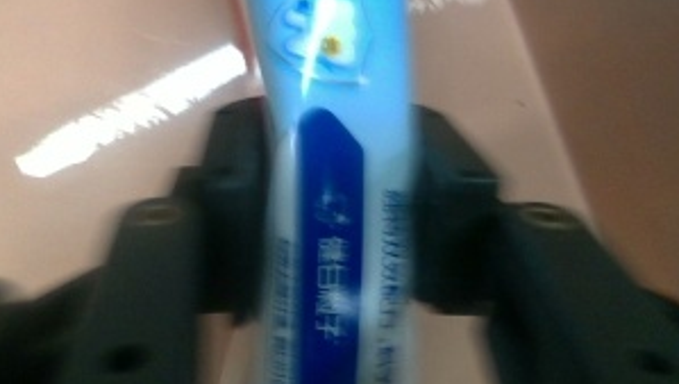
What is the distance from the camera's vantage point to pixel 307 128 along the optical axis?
0.086 m

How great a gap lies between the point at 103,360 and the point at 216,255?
1.42 inches

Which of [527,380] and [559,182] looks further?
[559,182]

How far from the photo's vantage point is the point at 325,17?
8.6cm

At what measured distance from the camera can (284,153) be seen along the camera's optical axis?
0.284 feet

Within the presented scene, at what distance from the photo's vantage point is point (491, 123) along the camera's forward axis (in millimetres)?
159

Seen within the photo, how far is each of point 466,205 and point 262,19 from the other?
0.162ft

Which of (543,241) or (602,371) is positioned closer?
(602,371)

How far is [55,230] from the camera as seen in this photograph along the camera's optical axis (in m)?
0.135

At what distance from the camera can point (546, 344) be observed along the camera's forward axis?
2.54 inches

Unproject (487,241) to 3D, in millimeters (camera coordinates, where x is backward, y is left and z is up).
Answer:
(-86, -25, -8)

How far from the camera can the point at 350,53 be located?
0.087m

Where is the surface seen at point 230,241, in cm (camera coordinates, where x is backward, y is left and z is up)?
(-8.5, 1.9, -0.9)

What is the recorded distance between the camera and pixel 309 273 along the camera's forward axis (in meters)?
0.085

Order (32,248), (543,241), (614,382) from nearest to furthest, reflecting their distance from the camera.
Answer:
(614,382)
(543,241)
(32,248)

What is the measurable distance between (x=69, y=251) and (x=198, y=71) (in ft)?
0.214

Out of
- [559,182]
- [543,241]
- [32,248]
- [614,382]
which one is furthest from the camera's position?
[559,182]

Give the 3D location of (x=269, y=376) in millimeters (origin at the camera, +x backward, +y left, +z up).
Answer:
(-90, 13, -34)

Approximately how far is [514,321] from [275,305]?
0.039 metres

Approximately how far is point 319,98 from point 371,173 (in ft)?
0.052

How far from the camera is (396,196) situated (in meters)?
0.088

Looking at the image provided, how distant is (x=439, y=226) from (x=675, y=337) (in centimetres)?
3.5

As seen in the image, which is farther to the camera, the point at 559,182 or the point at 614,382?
the point at 559,182
